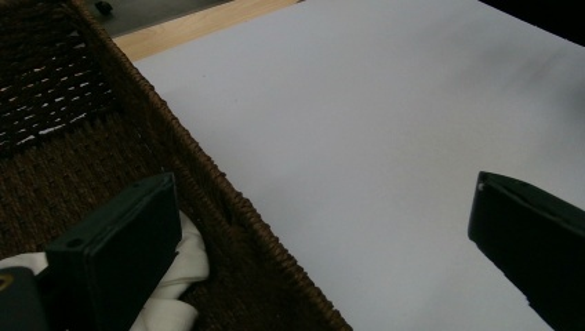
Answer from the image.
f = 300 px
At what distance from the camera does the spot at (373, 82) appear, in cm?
38 cm

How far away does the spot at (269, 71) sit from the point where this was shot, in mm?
374 mm

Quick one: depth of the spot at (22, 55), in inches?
9 in

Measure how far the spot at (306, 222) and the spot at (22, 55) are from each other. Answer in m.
0.26 m

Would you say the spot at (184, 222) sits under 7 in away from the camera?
no

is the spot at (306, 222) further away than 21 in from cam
no

